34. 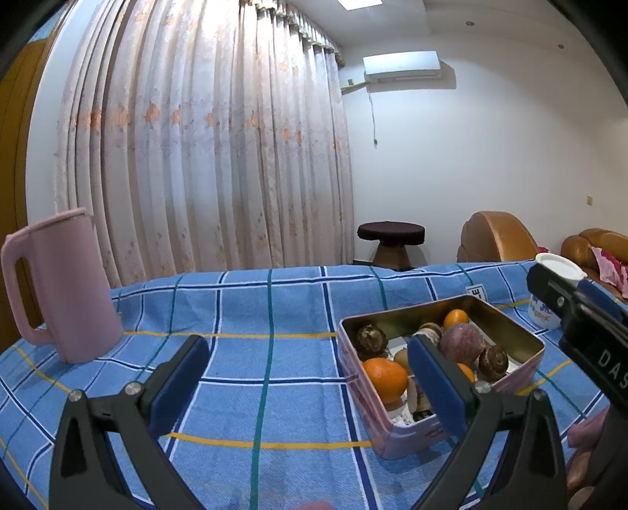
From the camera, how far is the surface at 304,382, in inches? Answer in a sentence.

The distance between the lens and the surface at 304,382 is 8.9 in.

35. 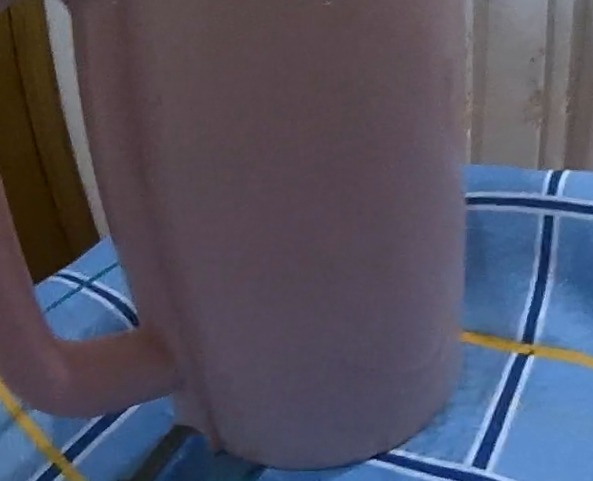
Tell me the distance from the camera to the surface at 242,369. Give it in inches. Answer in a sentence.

Relative to the camera, the surface at 242,369 sits at a depth of 6.0 in.

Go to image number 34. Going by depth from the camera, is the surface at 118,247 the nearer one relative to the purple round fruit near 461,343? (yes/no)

no

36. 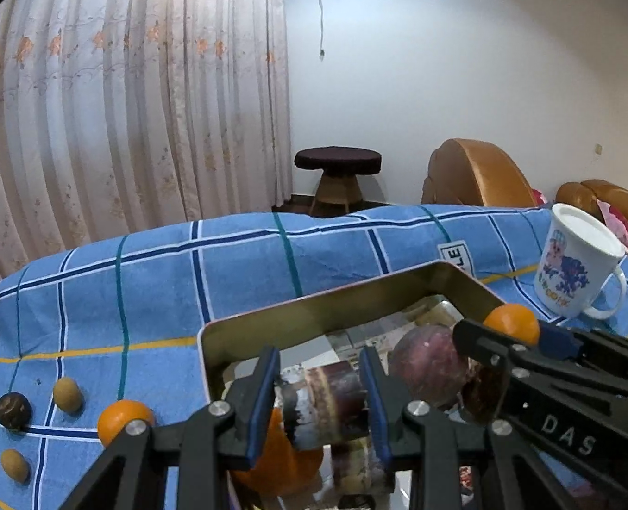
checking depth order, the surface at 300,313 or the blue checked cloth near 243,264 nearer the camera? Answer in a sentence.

In the comparison between the surface at 300,313 and the blue checked cloth near 243,264, the closer to the camera is the surface at 300,313.

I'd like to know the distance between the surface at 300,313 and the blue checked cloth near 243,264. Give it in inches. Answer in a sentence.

The distance of the surface at 300,313 from the blue checked cloth near 243,264 is about 2.7 in.

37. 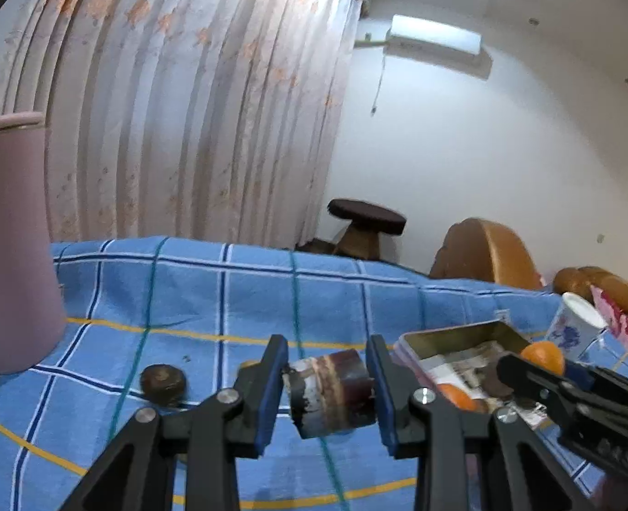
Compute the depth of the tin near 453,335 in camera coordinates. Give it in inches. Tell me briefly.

The scene depth at the tin near 453,335 is 11.1 in.

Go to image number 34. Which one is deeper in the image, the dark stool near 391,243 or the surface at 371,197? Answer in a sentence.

In terms of distance to the camera, between the surface at 371,197 and the dark stool near 391,243 the larger belongs to the surface at 371,197.

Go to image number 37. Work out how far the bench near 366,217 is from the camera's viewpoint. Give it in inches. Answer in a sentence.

The distance between the lens and the bench near 366,217 is 76.7 in.

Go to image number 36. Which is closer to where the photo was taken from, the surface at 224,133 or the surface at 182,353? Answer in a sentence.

Of the two, the surface at 224,133 and the surface at 182,353, the one nearest the camera is the surface at 182,353.

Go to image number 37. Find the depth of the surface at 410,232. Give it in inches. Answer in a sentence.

From the lens, the surface at 410,232 is about 97.6 in away.

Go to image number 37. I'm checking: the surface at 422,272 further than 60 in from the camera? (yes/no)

yes

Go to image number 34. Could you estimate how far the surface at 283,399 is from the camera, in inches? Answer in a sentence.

From the lens, the surface at 283,399 is about 8.0 in away.

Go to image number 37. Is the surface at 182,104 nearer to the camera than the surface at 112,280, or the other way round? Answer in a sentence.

Looking at the surface at 112,280 and the surface at 182,104, the camera sits closer to the surface at 112,280.

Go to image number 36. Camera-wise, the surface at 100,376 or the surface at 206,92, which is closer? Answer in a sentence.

Comparing how far the surface at 100,376 and the surface at 206,92 are from the camera, the nearer is the surface at 100,376.

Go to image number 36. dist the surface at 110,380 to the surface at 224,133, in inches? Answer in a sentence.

As the crow flies, the surface at 110,380 to the surface at 224,133 is 64.2 in.

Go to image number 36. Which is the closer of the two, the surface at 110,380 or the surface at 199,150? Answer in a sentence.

Comparing the surface at 110,380 and the surface at 199,150, the smaller distance from the camera belongs to the surface at 110,380.

